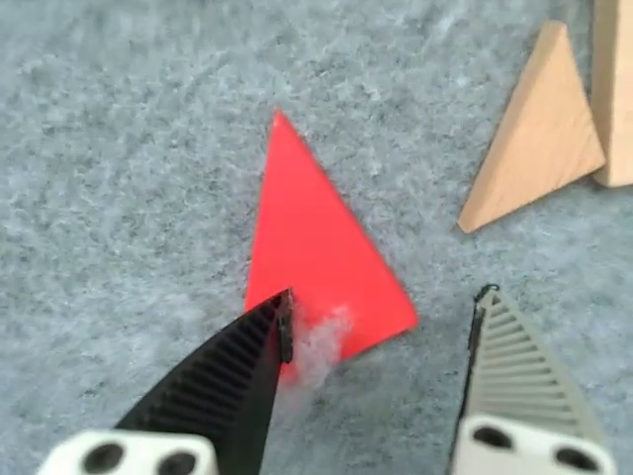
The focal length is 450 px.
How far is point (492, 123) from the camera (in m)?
0.105
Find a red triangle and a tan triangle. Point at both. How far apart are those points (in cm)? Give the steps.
Red triangle: at (313, 249), depth ~ 11.5 cm
Tan triangle: at (546, 145), depth ~ 9.9 cm
Difference across the image ~ 5.7 cm
Depth difference = 11.5 - 9.9 = 1.6 cm
Distance = sqrt(difference across the image**2 + depth difference**2) = sqrt(5.7**2 + 1.6**2) = 5.9 cm
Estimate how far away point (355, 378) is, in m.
0.145
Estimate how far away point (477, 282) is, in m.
0.127
